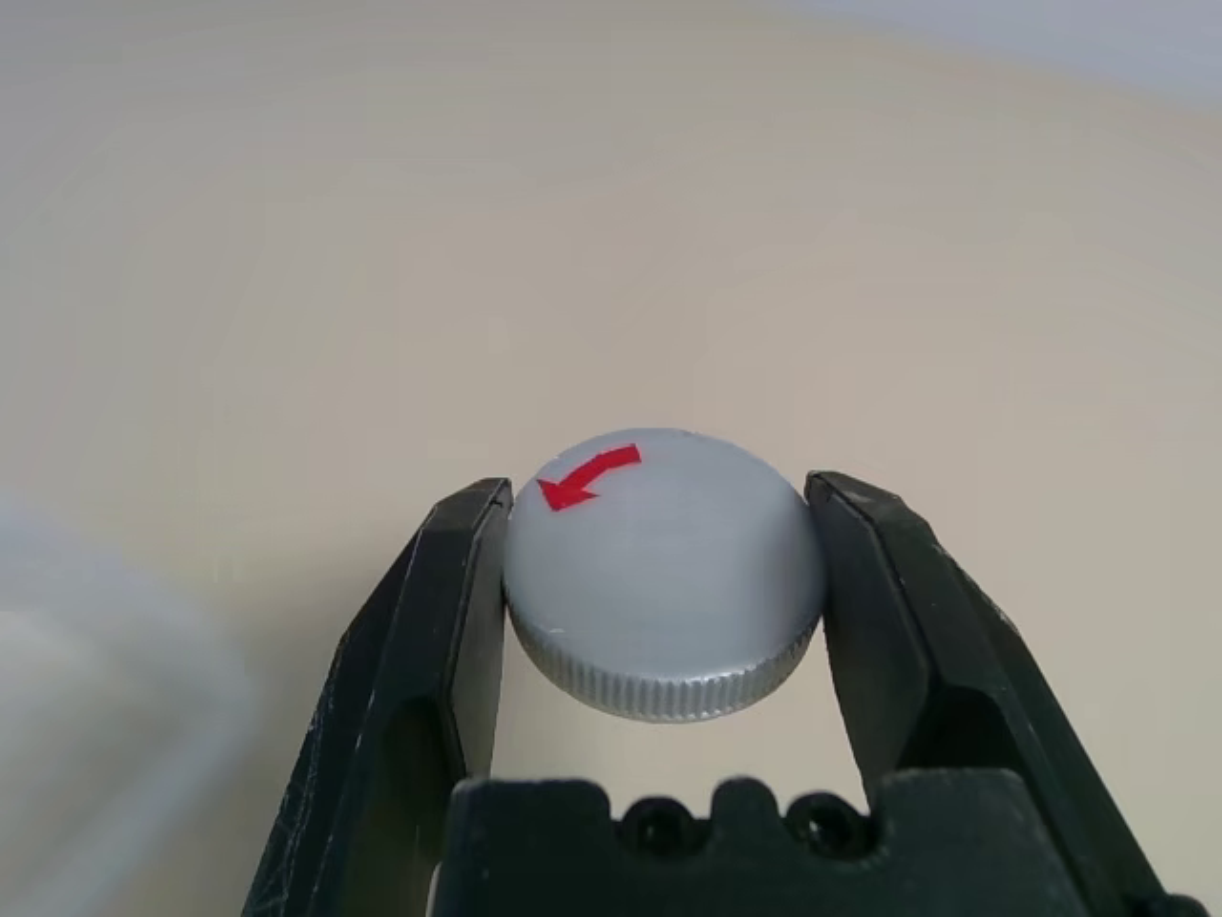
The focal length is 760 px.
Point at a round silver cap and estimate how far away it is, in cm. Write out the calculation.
Location: (663, 570)
Edges: (505, 575), (821, 575)
Apparent size = 821 - 505 = 316 px
Actual size ≈ 4.7 cm
Depth = focal length × actual size / apparent size = 760 × 4.7 / 316 = 11.3 cm
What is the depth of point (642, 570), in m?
0.109
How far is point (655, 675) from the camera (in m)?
0.098
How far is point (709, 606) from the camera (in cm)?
10.5
